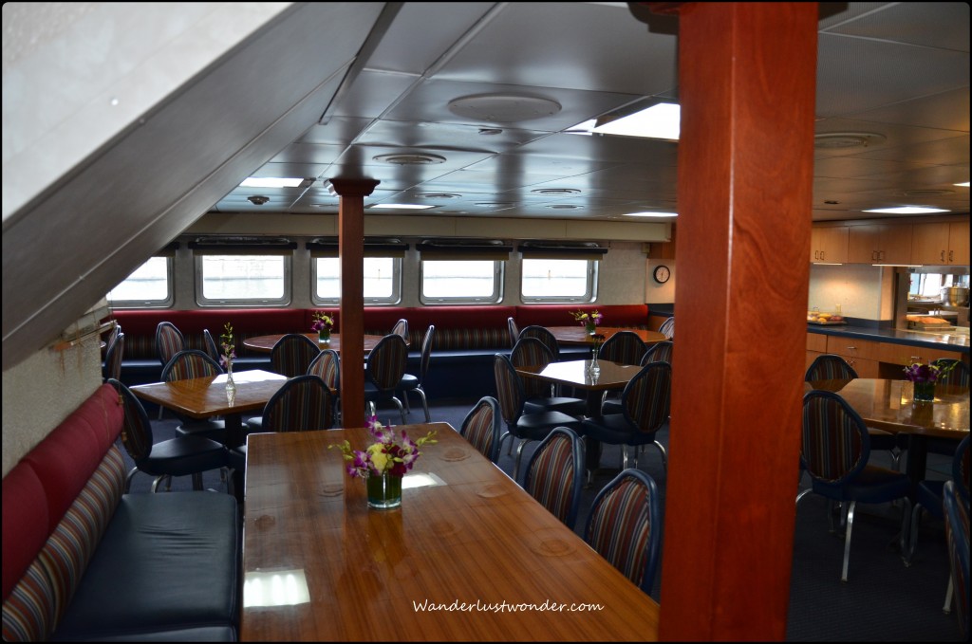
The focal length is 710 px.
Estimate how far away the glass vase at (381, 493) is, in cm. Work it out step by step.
Endpoints: (366, 491), (402, 491)
Actual span ≈ 13.3 cm
Span in the image = 402 − 366 = 36 px
Depth = focal length × actual span ÷ span in the image = 710 × 13.3 ÷ 36 = 262.3 cm
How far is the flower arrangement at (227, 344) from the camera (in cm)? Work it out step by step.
Endpoints: (226, 322), (229, 373)
Actual span ≈ 37.0 cm
Span in the image = √((229 − 226)² + (373 − 322)²) = 51 px
Depth = focal length × actual span ÷ span in the image = 710 × 37.0 ÷ 51 = 515.1 cm
